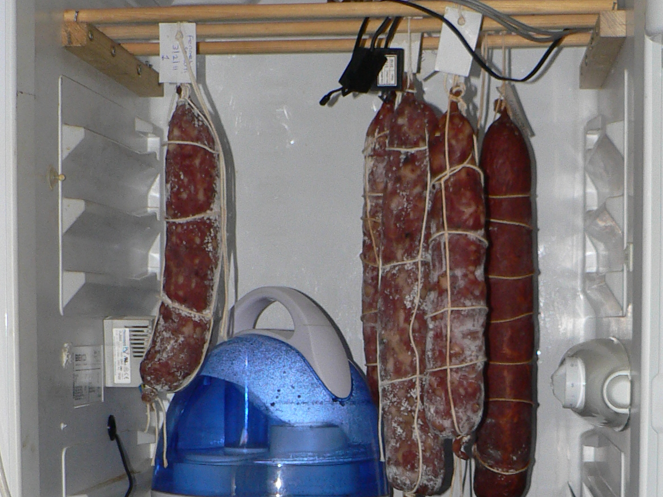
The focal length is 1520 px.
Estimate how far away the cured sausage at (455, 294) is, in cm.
127.4
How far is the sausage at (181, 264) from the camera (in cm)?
126.9
